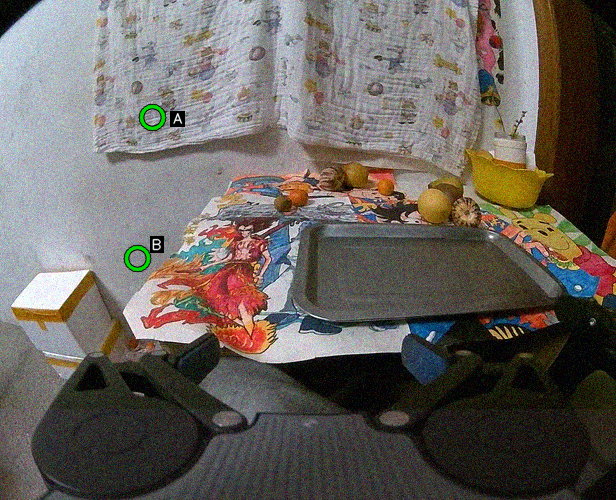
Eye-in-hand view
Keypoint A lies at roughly 53.7 cm from the camera.
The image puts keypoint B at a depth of 75.6 cm.
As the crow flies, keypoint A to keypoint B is 42.7 cm.
